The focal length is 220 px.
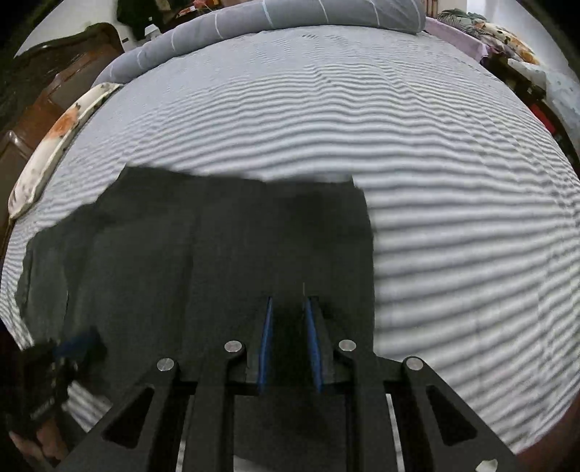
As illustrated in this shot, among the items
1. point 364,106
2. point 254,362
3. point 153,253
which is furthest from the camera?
point 364,106

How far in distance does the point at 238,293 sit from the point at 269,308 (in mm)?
40

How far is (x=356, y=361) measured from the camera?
6.9 centimetres

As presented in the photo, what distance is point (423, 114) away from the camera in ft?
0.645

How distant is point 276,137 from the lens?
0.657 ft

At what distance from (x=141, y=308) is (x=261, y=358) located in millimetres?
126

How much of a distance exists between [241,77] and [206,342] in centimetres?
38.6

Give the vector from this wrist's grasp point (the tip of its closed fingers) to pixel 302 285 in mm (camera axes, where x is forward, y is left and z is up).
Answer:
(7, -8, 12)

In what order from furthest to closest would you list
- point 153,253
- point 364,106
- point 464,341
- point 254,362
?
point 364,106, point 153,253, point 464,341, point 254,362

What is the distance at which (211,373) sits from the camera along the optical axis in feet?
0.209

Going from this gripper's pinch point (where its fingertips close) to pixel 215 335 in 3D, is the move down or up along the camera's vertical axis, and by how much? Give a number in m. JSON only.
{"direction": "down", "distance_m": 0.021}

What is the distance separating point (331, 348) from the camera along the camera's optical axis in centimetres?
7.9

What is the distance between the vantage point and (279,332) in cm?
12.6

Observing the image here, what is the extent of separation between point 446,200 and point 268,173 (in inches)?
6.01

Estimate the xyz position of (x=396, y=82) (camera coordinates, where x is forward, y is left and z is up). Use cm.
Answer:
(23.4, -16.1, 24.1)

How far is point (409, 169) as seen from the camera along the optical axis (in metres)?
0.164

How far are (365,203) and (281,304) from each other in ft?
0.307

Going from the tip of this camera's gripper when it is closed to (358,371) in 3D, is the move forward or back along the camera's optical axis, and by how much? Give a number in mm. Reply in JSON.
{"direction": "back", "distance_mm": 65}

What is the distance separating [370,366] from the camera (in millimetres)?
65

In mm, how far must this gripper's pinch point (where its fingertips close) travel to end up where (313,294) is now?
16

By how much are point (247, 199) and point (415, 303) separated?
14.4 cm

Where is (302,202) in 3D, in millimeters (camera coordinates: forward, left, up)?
(163, -10, 32)

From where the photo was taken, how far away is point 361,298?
129 mm

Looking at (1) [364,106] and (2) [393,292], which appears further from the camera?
(1) [364,106]

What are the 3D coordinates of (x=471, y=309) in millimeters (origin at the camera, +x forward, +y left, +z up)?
(113, -129, -45)

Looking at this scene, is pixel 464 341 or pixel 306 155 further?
pixel 306 155

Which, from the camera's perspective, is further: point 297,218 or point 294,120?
point 294,120
